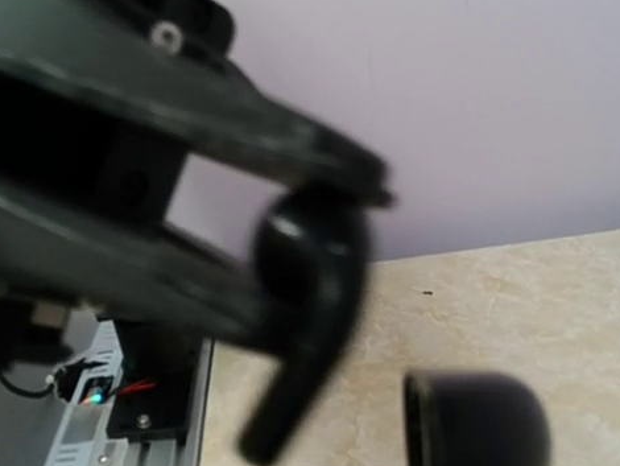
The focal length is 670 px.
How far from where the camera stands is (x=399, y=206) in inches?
31.74

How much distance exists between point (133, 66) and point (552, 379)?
0.532 metres

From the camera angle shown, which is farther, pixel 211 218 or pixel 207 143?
pixel 211 218

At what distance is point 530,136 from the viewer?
77.9cm

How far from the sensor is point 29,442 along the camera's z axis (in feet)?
1.780

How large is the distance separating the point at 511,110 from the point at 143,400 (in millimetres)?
518

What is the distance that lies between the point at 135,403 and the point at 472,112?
48.8 centimetres

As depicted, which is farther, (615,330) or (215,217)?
(215,217)

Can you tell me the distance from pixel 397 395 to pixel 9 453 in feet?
1.098

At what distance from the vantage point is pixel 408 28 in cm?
72.1

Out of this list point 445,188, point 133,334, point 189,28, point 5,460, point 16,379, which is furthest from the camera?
point 445,188

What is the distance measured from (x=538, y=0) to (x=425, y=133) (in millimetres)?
201

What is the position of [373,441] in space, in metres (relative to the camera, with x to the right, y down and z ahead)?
(0.049, 0.161, 0.504)

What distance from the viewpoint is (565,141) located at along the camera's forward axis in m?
0.784

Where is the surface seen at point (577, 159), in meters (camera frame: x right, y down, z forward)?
(0.329, -0.092, 0.794)

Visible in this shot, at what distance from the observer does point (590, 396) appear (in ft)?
1.685

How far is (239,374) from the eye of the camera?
2.000 ft

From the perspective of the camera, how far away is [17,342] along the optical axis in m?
0.139

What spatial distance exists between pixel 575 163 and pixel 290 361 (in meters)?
0.802

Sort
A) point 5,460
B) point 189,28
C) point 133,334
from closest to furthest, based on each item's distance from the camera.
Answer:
point 189,28 → point 5,460 → point 133,334

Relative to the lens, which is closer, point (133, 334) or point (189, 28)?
point (189, 28)

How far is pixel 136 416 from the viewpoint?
548 mm

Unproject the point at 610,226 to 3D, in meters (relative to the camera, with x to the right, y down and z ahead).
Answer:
(0.393, -0.010, 0.835)
